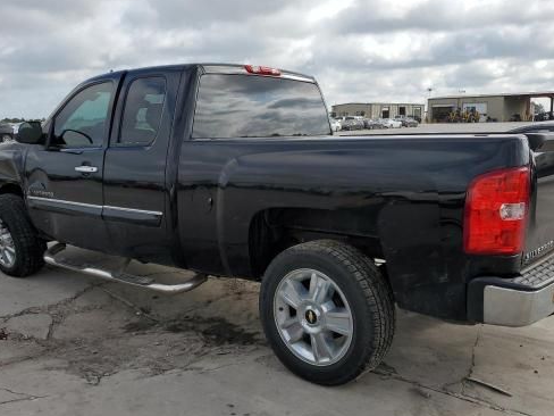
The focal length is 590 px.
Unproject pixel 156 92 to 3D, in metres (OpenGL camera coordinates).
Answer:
(-0.89, 0.85, -4.37)

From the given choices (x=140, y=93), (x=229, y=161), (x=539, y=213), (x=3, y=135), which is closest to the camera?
(x=539, y=213)

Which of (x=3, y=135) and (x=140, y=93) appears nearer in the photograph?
(x=140, y=93)

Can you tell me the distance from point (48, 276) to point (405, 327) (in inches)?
138

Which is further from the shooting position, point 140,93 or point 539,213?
point 140,93

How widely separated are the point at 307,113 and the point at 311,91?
0.92 ft

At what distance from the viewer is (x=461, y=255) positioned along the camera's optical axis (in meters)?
2.92

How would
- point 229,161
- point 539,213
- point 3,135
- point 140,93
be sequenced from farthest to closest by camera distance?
1. point 3,135
2. point 140,93
3. point 229,161
4. point 539,213

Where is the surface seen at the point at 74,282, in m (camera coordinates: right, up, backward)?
(-1.92, -0.70, -5.60)

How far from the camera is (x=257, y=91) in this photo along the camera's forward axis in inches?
183

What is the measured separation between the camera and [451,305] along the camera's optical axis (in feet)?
9.88

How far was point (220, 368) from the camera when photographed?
3741 mm

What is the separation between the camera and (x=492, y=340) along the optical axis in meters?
4.14

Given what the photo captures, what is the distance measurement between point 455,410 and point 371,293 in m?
0.78

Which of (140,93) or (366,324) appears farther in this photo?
(140,93)

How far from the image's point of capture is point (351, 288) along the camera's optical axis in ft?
10.5

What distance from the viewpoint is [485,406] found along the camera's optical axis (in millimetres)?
3219

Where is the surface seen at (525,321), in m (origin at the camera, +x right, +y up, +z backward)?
(1.20, -0.55, -2.84)

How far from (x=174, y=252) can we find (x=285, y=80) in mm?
1809

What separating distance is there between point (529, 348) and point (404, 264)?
153 cm

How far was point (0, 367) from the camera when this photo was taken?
12.5 ft

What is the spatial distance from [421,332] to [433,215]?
1643 millimetres

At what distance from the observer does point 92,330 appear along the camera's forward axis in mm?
4462
